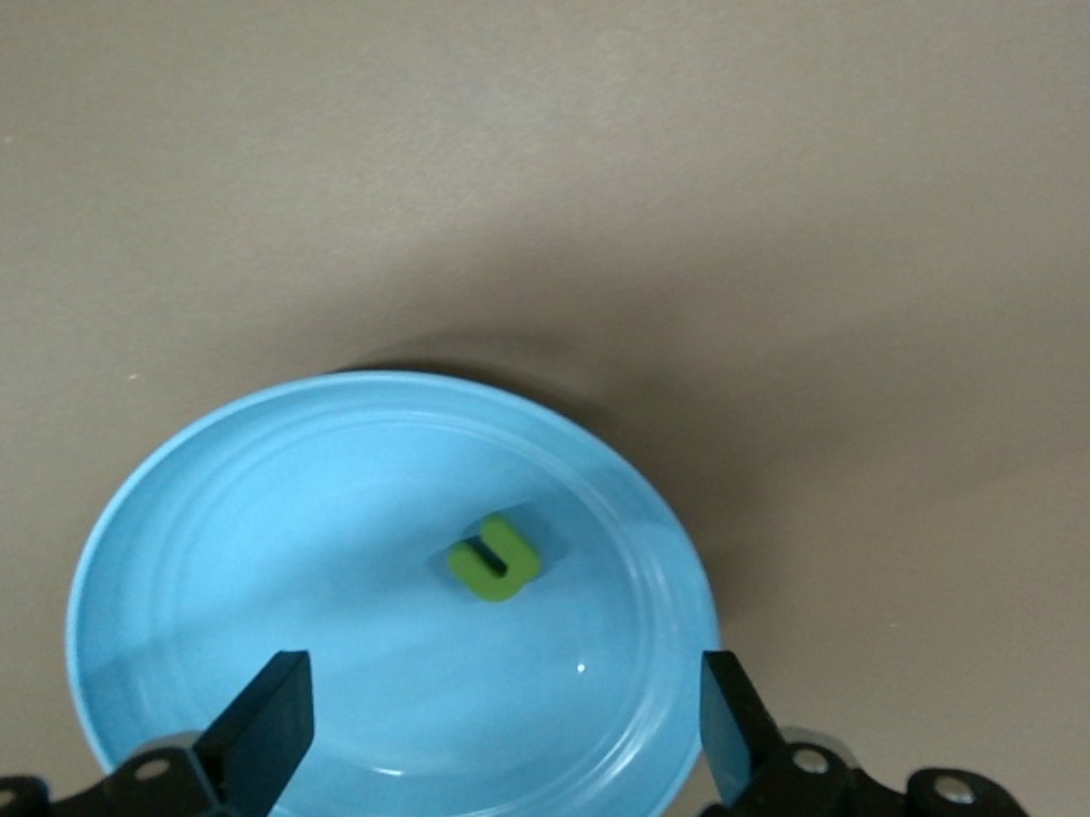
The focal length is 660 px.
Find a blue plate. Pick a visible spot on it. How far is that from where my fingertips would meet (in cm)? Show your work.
Where the fingertips would meet: pixel (508, 665), depth: about 16.4 cm
Blue plate: pixel (205, 562), depth: about 20.7 cm
Ahead = object depth - fingertip depth = 20.7 - 16.4 = 4.3 cm
Right of the fingertips: about -9.8 cm
Down from the fingertips: about -1.6 cm
Total distance = sqrt(ahead^2 + right^2 + down^2) = sqrt(4.3^2 + (-9.8)^2 + (-1.6)^2) = 10.8 cm
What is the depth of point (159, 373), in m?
0.198
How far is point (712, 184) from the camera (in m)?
0.189
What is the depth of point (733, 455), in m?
0.211
